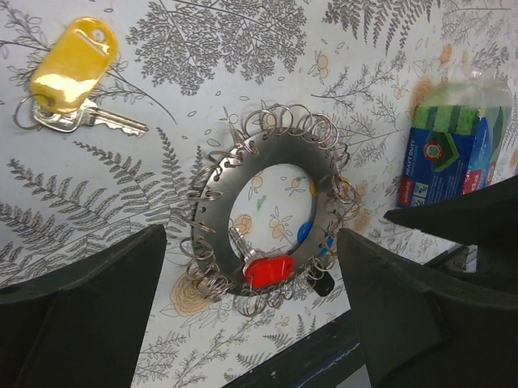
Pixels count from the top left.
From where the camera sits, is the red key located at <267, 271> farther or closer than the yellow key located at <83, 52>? farther
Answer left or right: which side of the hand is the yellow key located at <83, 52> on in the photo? left
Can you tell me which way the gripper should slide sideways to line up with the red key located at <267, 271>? right
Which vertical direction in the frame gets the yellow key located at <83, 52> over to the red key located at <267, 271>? down
